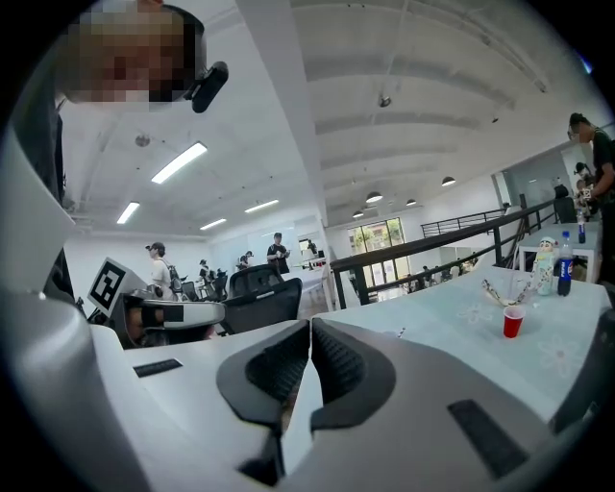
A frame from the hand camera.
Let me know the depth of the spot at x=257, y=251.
About 5.46 m.
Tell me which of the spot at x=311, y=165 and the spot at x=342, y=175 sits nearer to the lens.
The spot at x=311, y=165.
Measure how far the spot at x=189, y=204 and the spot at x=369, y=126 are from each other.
About 6.27 m.
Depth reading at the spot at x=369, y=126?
About 2.92 m.
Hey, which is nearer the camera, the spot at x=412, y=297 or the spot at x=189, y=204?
The spot at x=412, y=297.
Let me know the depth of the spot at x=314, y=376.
About 0.38 m.
